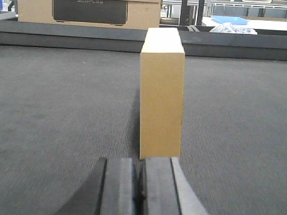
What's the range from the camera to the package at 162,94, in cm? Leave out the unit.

39.2

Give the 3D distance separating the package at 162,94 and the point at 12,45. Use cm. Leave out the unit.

81.6

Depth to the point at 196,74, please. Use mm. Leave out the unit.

851

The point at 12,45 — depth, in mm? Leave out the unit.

1033

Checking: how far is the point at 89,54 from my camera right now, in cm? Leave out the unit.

98.3

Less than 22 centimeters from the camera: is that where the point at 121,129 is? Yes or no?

no

